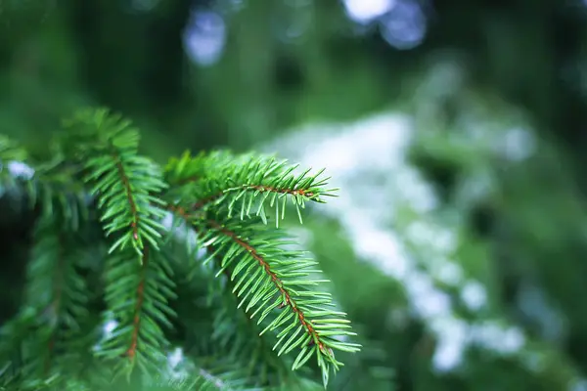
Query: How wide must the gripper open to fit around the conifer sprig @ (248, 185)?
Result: About 3.2cm
